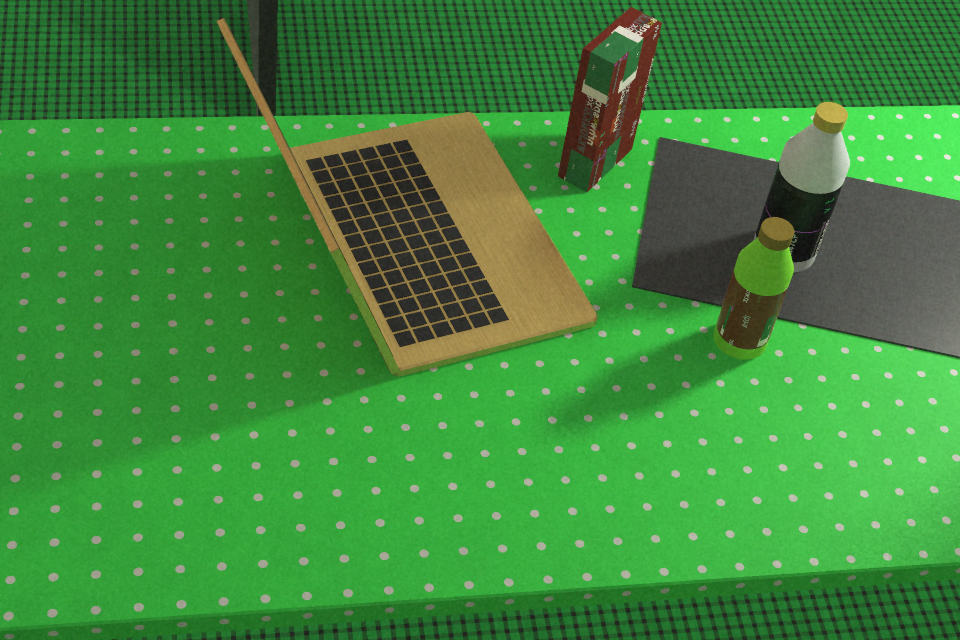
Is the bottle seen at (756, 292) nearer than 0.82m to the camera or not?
No
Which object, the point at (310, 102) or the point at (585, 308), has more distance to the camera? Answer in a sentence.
Depth comparison of the point at (310, 102) and the point at (585, 308): the farther is the point at (310, 102).
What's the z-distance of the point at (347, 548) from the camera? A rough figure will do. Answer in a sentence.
The distance between the camera and the point at (347, 548) comes out to 1.4m.
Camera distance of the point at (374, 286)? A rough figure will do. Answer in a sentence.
From the viewpoint of this photo, the point at (374, 286) is 1.6m away.
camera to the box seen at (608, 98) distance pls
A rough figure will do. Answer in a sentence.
The box seen at (608, 98) has a depth from the camera of 1.6m.
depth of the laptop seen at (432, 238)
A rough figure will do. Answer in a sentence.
Measured from the camera, the laptop seen at (432, 238) is 1.6m away.
